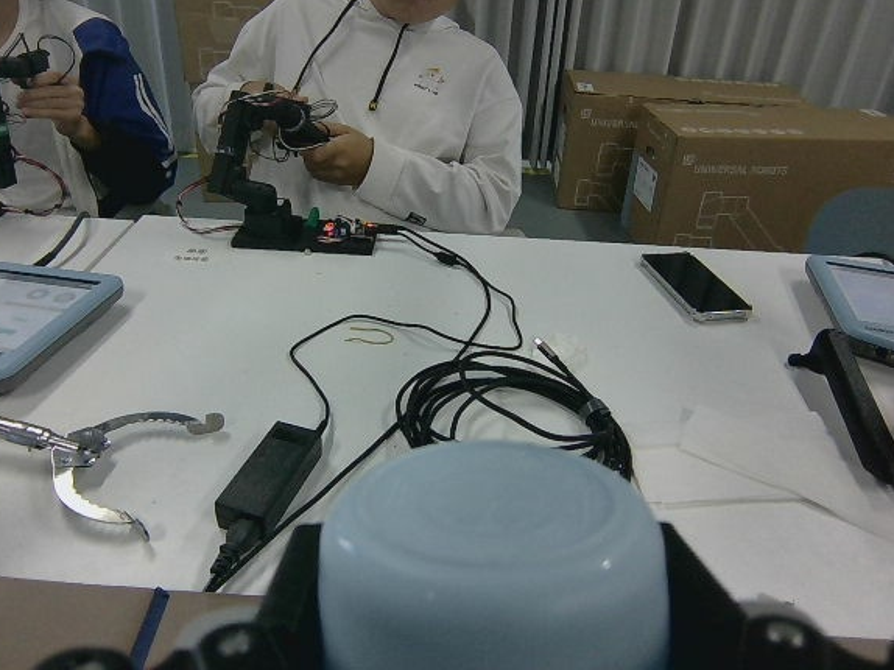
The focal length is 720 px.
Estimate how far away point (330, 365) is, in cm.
78.3
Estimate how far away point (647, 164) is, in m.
2.617
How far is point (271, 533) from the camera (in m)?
0.572
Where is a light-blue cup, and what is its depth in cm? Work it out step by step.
Position in the image: (475, 553)
Edges: (320, 555), (664, 555)
Size in pixels = 664 - 320 = 344 px
Physical size ≈ 5.7 cm
Distance = focal length * physical size / size in pixels = 720 * 5.7 / 344 = 11.9 cm
